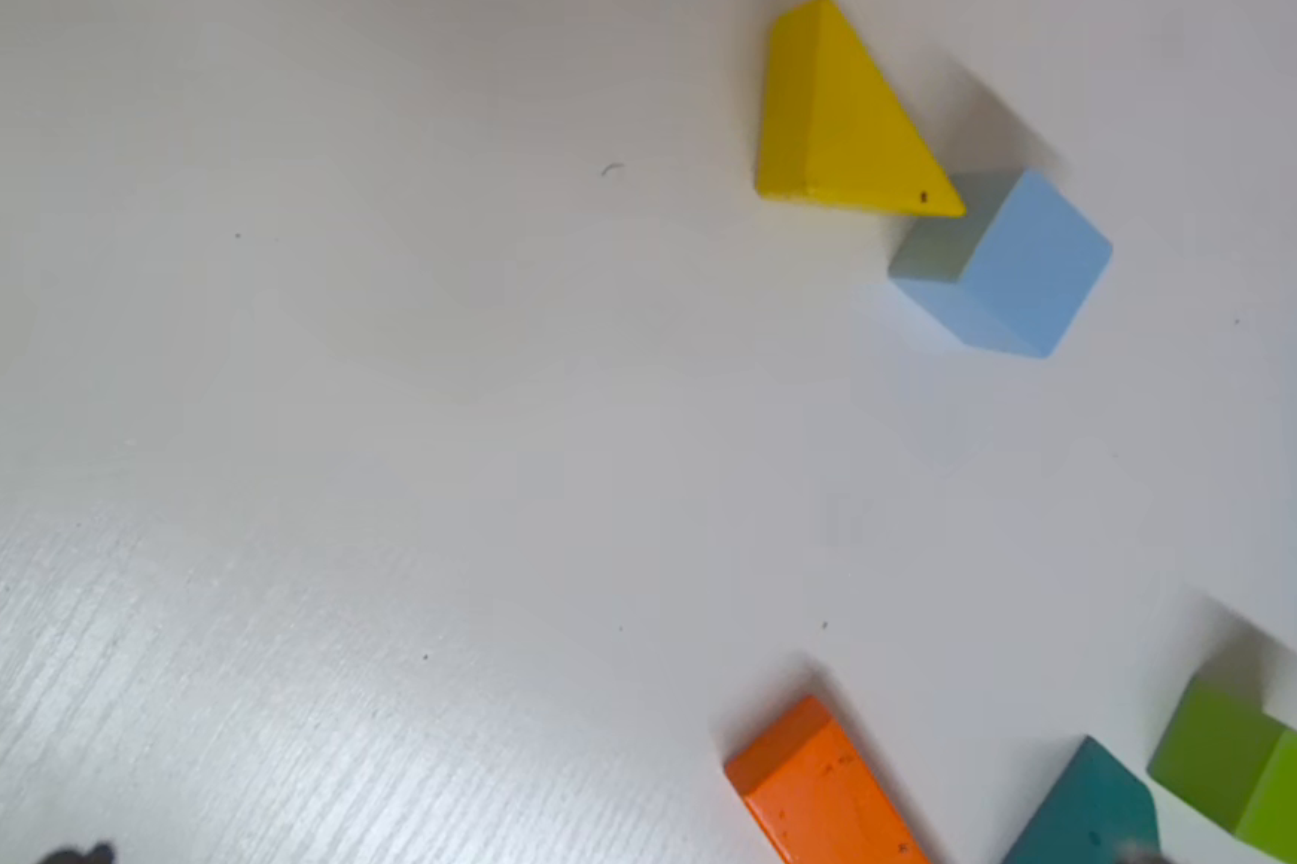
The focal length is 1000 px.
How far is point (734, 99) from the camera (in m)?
0.231
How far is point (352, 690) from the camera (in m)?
0.223
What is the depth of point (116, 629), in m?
0.210
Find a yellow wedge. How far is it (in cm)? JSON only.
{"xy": [839, 116], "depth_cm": 20.8}
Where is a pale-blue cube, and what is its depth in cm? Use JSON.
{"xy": [1010, 265], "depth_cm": 21.8}
